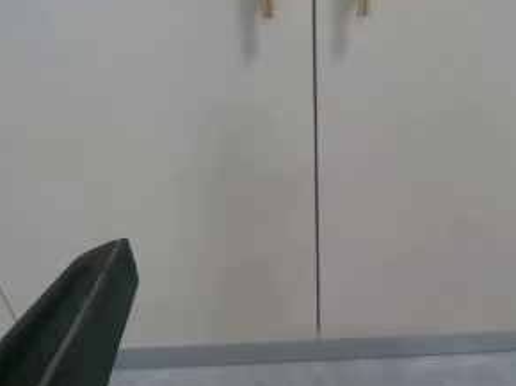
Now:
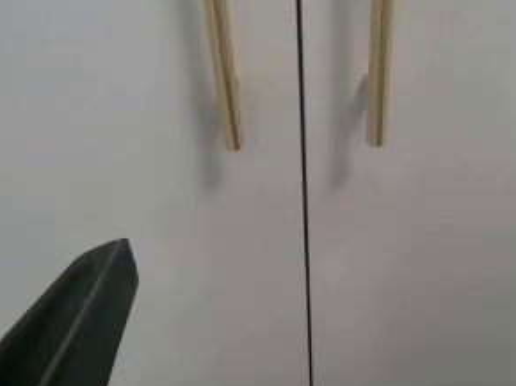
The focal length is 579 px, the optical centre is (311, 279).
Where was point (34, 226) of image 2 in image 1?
[129, 78]
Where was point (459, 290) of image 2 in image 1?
[425, 144]
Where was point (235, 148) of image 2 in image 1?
[268, 17]
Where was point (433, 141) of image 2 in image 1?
[401, 16]
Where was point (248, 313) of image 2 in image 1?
[272, 160]
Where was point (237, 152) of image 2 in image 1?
[269, 20]
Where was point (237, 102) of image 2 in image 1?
out of view
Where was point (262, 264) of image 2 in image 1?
[284, 115]
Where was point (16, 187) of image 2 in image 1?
[121, 45]
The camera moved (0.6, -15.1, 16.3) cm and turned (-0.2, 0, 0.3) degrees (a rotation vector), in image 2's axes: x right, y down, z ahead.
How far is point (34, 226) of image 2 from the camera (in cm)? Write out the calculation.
In image 1: (129, 78)
Lens distortion: small
With the camera's turn undone = (129, 78) rotated by (0.2, 0, -0.3) degrees = (128, 77)
Disparity in y = 77 - 226 = -149 px
Pixels from centre = 77 - 279 = -202 px
Depth = (focal length × move down - pixels from centre × move ahead) / disparity = (579 × (-15.1) - (-202) × 16.3) / (-149) = (-8742.9 - (-3292.6)) / (-149) = -5450.3 / (-149) = 36.6 cm
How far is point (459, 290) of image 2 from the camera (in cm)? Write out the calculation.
In image 1: (425, 144)
Lens distortion: small
With the camera's turn undone = (425, 144) rotated by (0.2, 0, -0.3) degrees = (424, 141)
Disparity in y = 141 - 290 = -149 px
Pixels from centre = 141 - 279 = -138 px
Depth = (focal length × move down - pixels from centre × move ahead) / disparity = (579 × (-15.1) - (-138) × 16.3) / (-149) = (-8742.9 - (-2249.4)) / (-149) = -6493.5 / (-149) = 43.6 cm
